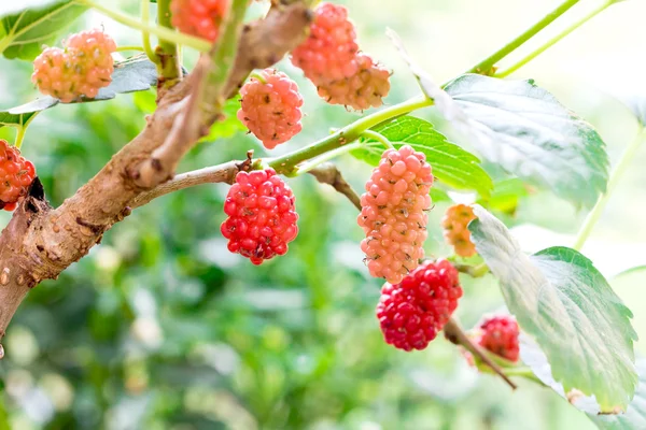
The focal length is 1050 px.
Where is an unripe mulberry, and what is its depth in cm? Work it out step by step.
Position in the image: (396, 213)
Endpoints: (388, 281), (405, 145)
Apparent span = √((405 − 388)² + (281 − 145)²) = 137 px
Real span ≈ 2.6 cm
Depth = focal length × real span / apparent span = 1050 × 2.6 / 137 = 19.9 cm
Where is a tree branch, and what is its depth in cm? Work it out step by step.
Position in the image: (194, 181)
Endpoints: (132, 200), (251, 162)
Apparent span = √((251 − 132)² + (200 − 162)²) = 125 px
Real span ≈ 2.4 cm
Depth = focal length × real span / apparent span = 1050 × 2.4 / 125 = 20.2 cm
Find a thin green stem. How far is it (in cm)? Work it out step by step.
Position in the image: (345, 134)
Endpoints: (271, 167), (426, 98)
Apparent span = √((426 − 271)² + (167 − 98)²) = 170 px
Real span ≈ 3.4 cm
Depth = focal length × real span / apparent span = 1050 × 3.4 / 170 = 21.0 cm
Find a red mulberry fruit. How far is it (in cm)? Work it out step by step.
Position in the image: (260, 215)
Endpoints: (258, 263), (261, 170)
Apparent span = √((261 − 258)² + (263 − 170)²) = 93 px
Real span ≈ 1.8 cm
Depth = focal length × real span / apparent span = 1050 × 1.8 / 93 = 20.3 cm
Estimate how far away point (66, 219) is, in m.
0.188
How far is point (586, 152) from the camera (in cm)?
17.9
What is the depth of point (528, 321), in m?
0.180
